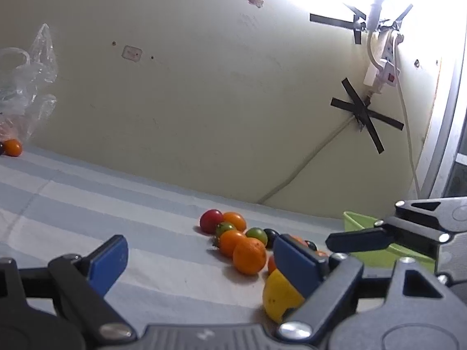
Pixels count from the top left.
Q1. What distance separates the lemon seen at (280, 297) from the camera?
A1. 21 cm.

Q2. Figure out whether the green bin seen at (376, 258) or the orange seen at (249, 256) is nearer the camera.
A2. The orange sits closer.

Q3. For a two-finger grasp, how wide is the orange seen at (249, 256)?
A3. Maybe 3 cm.

